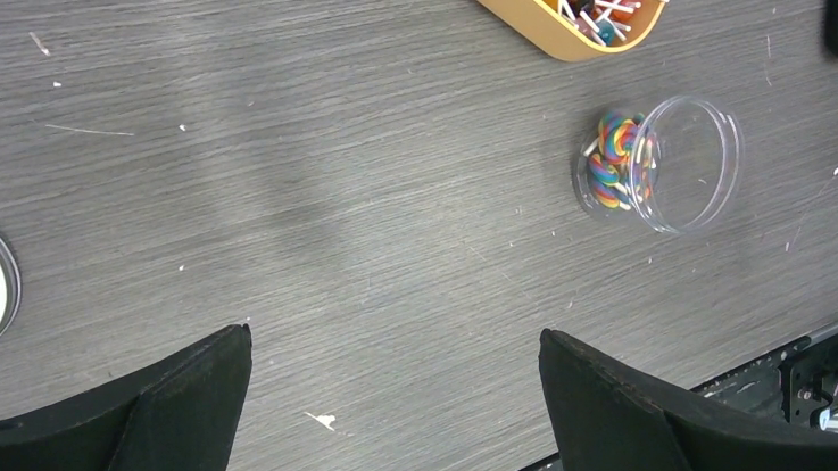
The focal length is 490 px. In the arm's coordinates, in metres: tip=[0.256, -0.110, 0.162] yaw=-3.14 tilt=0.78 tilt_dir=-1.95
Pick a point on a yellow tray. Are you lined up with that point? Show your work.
Yellow tray: at (557, 39)
Spot straight below the gripper: (307, 267)
Error right in the picture ≈ 0.137 m
Error up in the picture ≈ 0.130 m
Picture right, in the arm's axes = (cos(yaw), sin(yaw)) = (cos(-3.14), sin(-3.14)) = (-1.000, -0.002)
Picture up, in the arm's axes = (-sin(yaw), cos(yaw)) = (0.002, -1.000)
Move = error right · picture right + error up · picture up = 0.137 · (-1.000, -0.002) + 0.130 · (0.002, -1.000) = (-0.137, -0.130) m
Target = tip + move = (0.256, -0.110) + (-0.137, -0.130) = (0.119, -0.240) m
Distance to move = √((-0.137)² + (-0.130)²) = 0.189 m
Lined up (within 0.02 m)? 0.189 ≥ 0.02, so no
